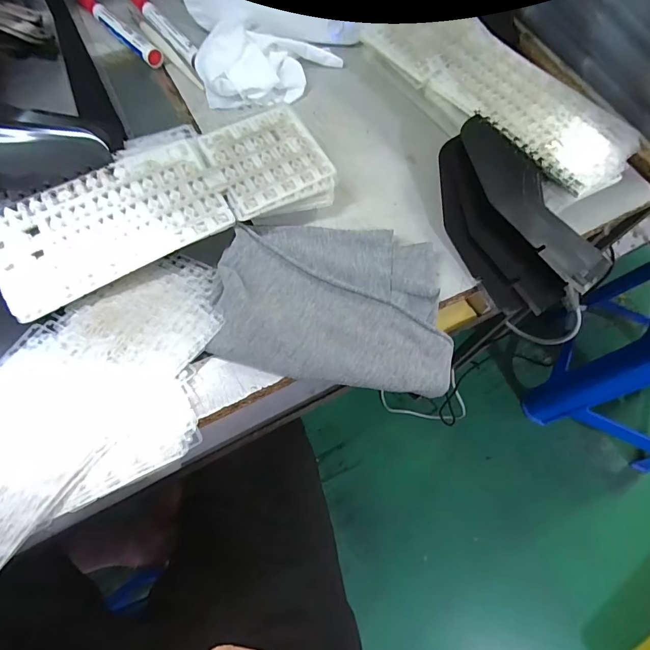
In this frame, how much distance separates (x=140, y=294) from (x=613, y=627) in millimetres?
1314

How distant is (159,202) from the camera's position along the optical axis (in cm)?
28.7

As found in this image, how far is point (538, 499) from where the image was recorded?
1.092m

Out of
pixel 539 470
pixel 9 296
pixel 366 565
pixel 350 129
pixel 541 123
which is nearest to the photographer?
pixel 9 296

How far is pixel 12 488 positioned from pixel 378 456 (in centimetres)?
95.3

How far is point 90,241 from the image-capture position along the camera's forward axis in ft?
0.901

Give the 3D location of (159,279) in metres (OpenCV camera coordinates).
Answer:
(-0.119, -0.032, 0.288)

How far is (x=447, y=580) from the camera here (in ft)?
3.269

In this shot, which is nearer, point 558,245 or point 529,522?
point 558,245

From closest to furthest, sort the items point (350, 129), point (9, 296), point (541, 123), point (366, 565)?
1. point (9, 296)
2. point (541, 123)
3. point (350, 129)
4. point (366, 565)

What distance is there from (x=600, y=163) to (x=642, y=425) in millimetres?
1235

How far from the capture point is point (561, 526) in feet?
3.516

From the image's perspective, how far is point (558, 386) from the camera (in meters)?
1.065

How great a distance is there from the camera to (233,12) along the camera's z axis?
15.77 inches

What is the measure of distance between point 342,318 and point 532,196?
0.169m

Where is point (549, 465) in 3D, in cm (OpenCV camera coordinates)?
(63.3, 39.6, 112.8)

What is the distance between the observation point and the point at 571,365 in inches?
40.19

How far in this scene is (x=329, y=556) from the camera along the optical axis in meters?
0.458

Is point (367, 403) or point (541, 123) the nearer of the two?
point (541, 123)

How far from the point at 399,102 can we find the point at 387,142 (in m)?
0.060

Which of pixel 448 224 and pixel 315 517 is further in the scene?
pixel 315 517

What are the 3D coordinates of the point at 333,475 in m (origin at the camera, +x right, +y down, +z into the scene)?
(0.021, 0.381, 1.011)

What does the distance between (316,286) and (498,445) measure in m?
1.040
